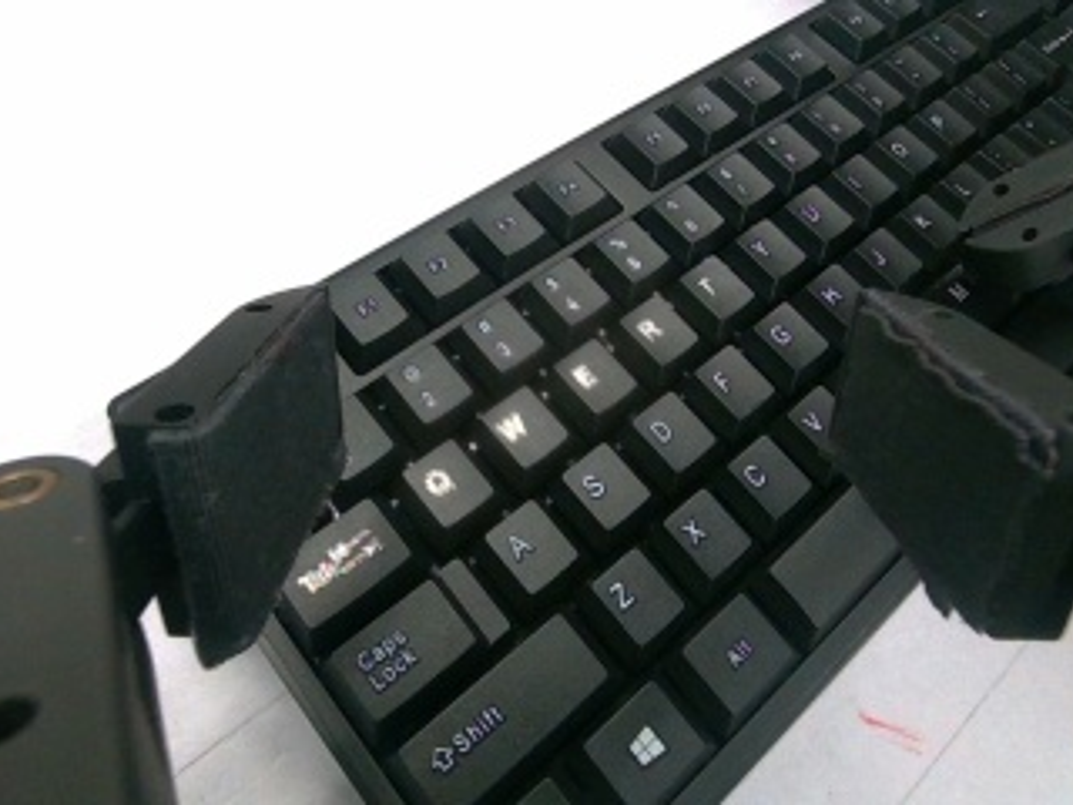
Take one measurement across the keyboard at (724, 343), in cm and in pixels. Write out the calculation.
Actual span ~ 13.1 cm
Opposite edges: (601, 126), (881, 619)
Span in pixels = sqrt((881 - 601)**2 + (619 - 126)**2) = 567 px
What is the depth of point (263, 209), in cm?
18.3
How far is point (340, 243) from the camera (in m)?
0.181
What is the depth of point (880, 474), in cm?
9.4
